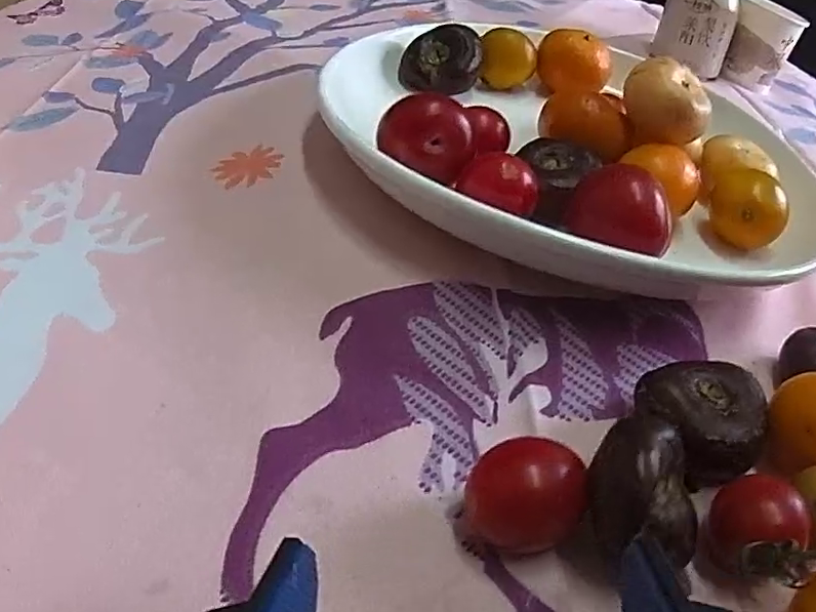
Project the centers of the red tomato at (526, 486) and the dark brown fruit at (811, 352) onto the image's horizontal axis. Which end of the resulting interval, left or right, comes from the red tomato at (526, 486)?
left
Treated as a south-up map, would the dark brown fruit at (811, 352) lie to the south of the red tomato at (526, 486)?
yes
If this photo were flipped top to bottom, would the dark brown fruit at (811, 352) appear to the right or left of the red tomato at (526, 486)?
right
